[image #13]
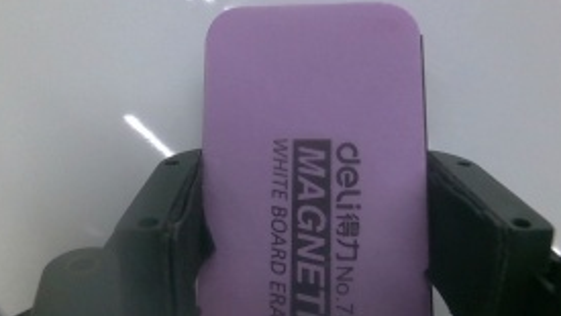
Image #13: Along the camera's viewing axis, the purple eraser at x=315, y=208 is 86 mm out.
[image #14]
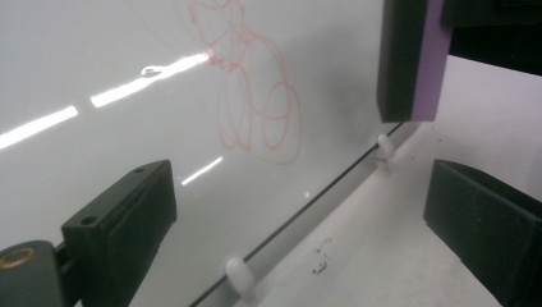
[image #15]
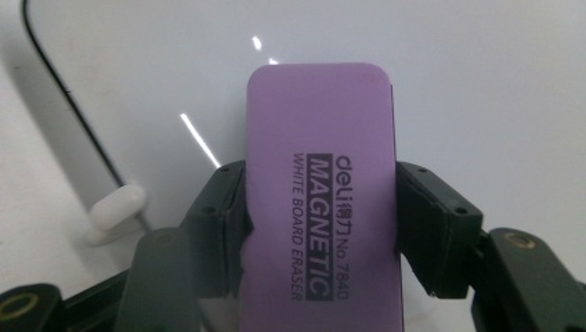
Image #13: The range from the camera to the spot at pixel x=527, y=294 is 69 mm.
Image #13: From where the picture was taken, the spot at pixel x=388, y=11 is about 89 mm away.
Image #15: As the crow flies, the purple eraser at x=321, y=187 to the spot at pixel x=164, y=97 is 87 mm.
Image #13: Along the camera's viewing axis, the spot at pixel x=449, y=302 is 81 mm out.
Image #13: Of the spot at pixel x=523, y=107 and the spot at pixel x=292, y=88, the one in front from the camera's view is the spot at pixel x=292, y=88.
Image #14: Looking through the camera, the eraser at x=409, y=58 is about 141 mm away.
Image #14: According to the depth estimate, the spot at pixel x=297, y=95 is 207 mm from the camera.
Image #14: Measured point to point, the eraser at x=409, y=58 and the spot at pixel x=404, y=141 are 169 mm apart.
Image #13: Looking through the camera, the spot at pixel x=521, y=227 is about 69 mm away.
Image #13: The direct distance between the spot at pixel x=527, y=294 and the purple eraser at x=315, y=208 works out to 38 mm.
